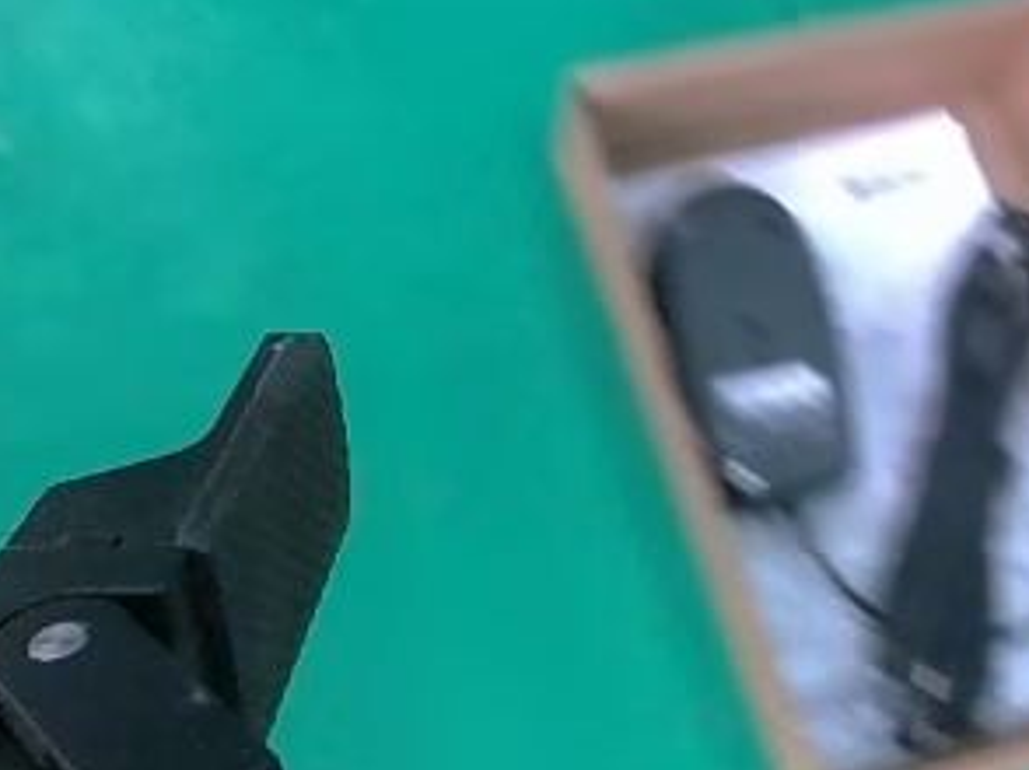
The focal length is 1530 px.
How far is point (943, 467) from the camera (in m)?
0.507
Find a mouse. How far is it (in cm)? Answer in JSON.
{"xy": [757, 341], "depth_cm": 49.1}
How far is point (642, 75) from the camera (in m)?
0.483
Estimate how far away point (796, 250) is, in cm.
50.7
